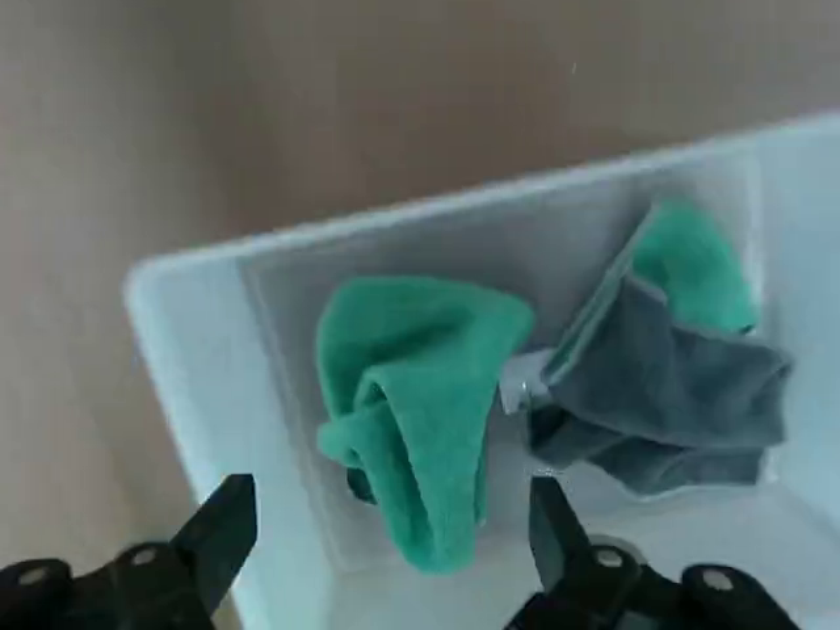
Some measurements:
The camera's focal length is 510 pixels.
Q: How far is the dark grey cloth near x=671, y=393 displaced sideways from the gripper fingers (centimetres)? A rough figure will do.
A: Right 13 cm.
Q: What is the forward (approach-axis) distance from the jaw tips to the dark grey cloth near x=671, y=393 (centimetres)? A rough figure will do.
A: 11 cm.
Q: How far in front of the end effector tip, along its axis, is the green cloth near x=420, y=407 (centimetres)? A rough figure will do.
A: 9 cm.
